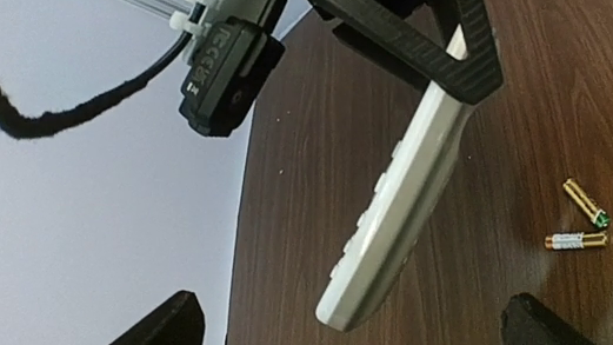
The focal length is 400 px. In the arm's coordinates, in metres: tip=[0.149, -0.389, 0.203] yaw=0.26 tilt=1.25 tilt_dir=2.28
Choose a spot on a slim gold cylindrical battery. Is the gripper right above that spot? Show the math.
Slim gold cylindrical battery: at (578, 240)
Where the gripper would land: (602, 310)
Error right in the image ≈ -0.006 m
Error up in the image ≈ 0.047 m
Image right, in the arm's axes = (cos(yaw), sin(yaw)) = (cos(0.26), sin(0.26)) = (0.966, 0.257)
Image up, in the arm's axes = (-sin(yaw), cos(yaw)) = (-0.257, 0.966)
Move = error right × image right + error up × image up = -0.006 × (0.966, 0.257) + 0.047 × (-0.257, 0.966) = (-0.018, 0.044) m
Goal = tip + move = (0.149, -0.389) + (-0.018, 0.044) = (0.131, -0.345) m
Length of the move = √((-0.018)² + 0.044²) = 0.048 m
Lined up (within 0.02 m)? 0.048 ≥ 0.02, so no
